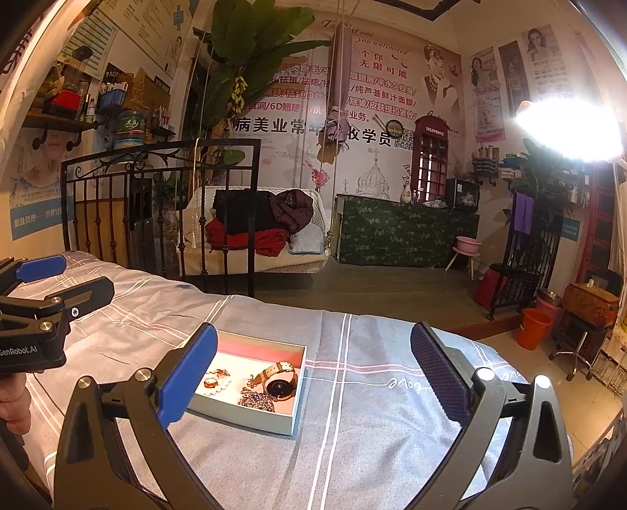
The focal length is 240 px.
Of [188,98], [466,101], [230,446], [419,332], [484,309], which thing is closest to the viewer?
[419,332]

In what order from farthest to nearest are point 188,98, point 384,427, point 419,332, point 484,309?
point 188,98 → point 484,309 → point 384,427 → point 419,332

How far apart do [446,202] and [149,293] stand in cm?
330.8

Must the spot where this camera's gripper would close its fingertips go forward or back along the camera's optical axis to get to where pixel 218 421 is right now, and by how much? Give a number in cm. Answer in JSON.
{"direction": "forward", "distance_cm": 12.2}

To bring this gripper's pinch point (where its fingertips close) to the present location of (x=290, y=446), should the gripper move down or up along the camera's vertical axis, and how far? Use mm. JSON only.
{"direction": "down", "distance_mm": 207}

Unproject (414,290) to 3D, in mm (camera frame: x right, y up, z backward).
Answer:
(918, -338, -2024)

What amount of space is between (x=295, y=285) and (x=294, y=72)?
2523 mm

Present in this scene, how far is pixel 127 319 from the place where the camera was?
1.448 ft

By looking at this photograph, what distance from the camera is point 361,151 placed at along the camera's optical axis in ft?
9.038

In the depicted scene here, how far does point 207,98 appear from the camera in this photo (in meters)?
1.678

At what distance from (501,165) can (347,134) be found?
1.938 m

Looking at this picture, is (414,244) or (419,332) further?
(414,244)

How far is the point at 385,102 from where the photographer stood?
2.610 metres

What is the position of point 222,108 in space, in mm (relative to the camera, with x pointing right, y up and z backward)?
(-828, 1325, -1818)

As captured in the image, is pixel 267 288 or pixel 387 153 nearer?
pixel 267 288

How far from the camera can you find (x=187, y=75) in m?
1.925

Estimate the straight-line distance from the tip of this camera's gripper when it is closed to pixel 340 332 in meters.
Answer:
0.401

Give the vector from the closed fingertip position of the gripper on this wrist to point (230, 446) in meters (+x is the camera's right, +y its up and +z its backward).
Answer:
(-0.104, -0.204, -0.086)

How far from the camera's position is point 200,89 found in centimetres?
183.2

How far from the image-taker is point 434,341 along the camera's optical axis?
9.0 cm

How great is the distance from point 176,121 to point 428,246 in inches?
129.04

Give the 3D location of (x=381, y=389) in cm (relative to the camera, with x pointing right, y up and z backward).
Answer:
(11.2, -22.3, -33.8)

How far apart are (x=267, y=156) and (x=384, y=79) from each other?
75.19 inches

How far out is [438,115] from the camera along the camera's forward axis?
2.709 meters

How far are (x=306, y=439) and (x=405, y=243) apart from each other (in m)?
2.640

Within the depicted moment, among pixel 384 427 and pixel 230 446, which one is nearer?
pixel 230 446

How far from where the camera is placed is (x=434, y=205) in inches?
107.75
